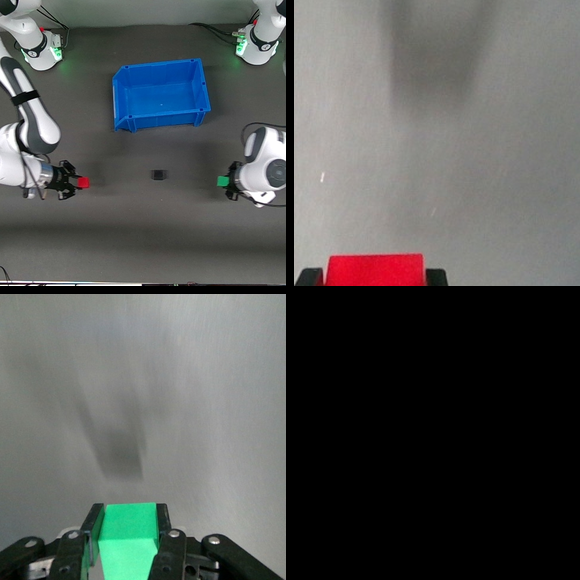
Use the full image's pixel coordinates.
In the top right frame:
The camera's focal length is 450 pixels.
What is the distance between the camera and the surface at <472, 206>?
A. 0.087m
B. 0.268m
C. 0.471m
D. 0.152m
B
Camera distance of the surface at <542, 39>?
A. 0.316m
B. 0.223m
B
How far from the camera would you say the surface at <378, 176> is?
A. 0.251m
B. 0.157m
A
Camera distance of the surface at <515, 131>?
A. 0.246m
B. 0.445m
A
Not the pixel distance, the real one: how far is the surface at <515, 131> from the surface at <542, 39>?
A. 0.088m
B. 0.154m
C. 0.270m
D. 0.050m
D
